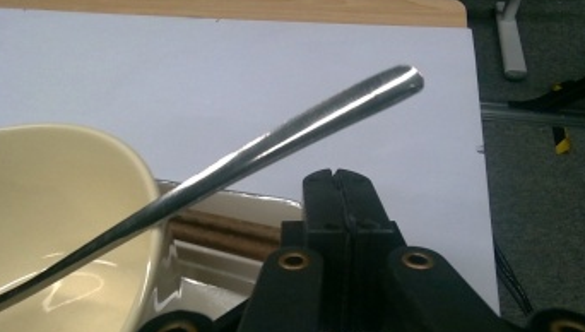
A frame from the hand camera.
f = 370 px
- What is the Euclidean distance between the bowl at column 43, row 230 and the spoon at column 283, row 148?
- ~118 mm
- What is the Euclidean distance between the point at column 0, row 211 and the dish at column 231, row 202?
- ~86 mm
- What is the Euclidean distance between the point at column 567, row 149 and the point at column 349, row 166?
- ~1124 mm
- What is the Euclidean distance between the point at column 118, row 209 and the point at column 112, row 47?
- ~220 mm
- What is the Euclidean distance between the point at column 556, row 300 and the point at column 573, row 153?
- ~473 mm
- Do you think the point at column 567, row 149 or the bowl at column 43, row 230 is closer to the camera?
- the bowl at column 43, row 230
